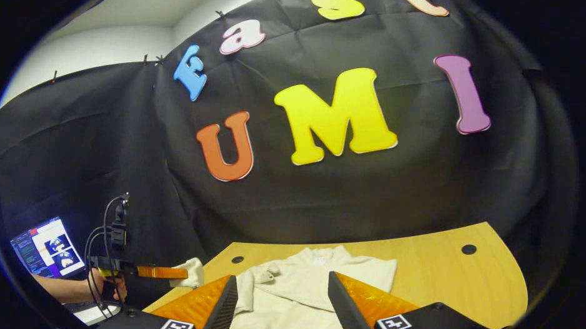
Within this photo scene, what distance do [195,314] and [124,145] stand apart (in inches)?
45.30

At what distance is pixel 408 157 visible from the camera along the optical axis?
0.560m

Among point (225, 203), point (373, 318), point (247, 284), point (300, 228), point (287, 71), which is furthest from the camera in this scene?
point (225, 203)

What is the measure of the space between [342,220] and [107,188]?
1153 mm

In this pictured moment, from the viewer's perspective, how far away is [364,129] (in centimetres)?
60.5

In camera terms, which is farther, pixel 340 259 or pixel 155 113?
pixel 155 113

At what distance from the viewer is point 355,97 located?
596 millimetres

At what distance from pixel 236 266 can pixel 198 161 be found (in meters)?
0.605

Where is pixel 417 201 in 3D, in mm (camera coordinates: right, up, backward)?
(419, -128, -569)

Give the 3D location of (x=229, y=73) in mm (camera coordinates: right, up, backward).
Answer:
(-273, 471, -786)

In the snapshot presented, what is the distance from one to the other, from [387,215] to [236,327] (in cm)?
61.3

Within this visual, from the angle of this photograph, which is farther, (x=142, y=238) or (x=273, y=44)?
(x=142, y=238)

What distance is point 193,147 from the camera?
3.105 ft

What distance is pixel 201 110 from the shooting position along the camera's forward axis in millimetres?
883

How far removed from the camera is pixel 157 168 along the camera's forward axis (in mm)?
933

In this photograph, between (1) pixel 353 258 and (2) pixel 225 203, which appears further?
(2) pixel 225 203

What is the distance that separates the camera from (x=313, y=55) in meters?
0.629

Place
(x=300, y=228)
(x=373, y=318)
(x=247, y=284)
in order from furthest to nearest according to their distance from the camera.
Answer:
(x=300, y=228) → (x=247, y=284) → (x=373, y=318)

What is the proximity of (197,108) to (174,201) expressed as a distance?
0.590m

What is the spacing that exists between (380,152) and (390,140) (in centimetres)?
5.5

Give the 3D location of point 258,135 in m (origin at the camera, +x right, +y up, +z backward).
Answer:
(-0.135, 0.131, -0.780)

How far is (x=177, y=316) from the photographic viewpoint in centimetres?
6.3

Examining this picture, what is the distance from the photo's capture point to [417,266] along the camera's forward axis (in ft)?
1.378
